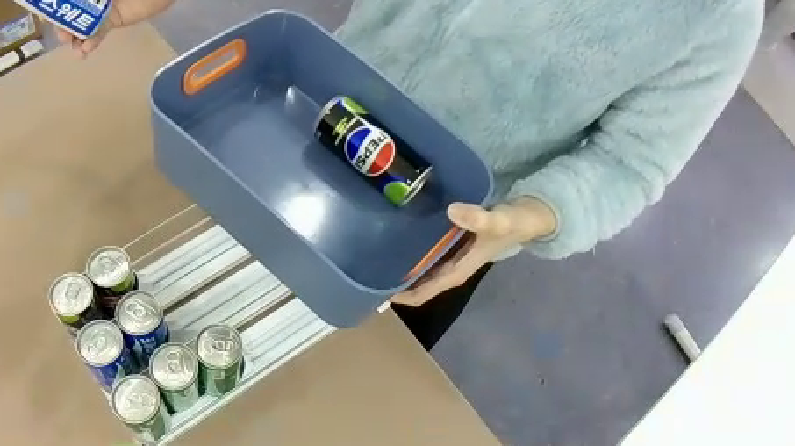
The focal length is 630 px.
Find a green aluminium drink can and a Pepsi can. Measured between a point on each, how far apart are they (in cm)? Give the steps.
Green aluminium drink can: at (216, 345), depth ≈ 66.1 cm
Pepsi can: at (350, 132), depth ≈ 59.9 cm
Offset in the image plane ≈ 25.1 cm
Depth offset = 66.1 - 59.9 = 6.2 cm
Total distance = √(offset in the image plane² + depth offset²) = √(25.1² + 6.2²) = 25.9 cm
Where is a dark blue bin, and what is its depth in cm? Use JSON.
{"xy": [236, 102], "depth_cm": 64.7}
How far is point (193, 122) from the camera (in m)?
0.621
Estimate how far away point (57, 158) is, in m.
0.888
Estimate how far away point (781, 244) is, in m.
2.164
